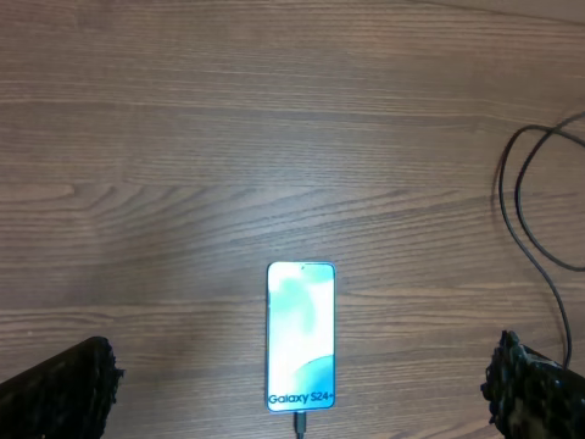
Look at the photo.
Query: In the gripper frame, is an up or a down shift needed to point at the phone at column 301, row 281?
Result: down
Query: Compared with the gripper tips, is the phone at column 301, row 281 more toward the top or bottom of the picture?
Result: top
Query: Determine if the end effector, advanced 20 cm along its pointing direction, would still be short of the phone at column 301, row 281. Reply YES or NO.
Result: YES
